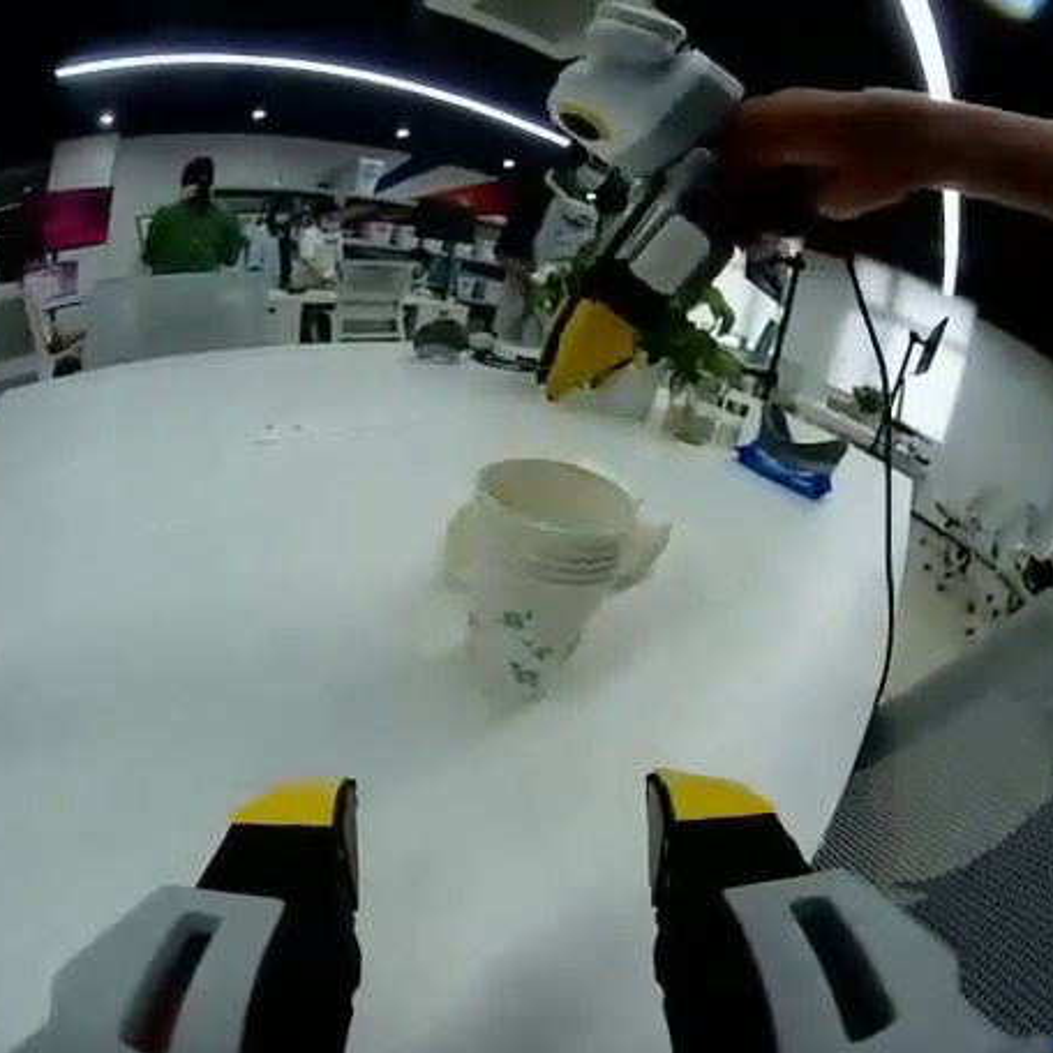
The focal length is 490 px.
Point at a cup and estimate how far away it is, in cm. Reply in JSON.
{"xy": [527, 555], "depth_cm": 19.4}
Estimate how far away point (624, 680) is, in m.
0.274
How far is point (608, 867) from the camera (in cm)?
17.2
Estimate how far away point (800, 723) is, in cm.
25.7
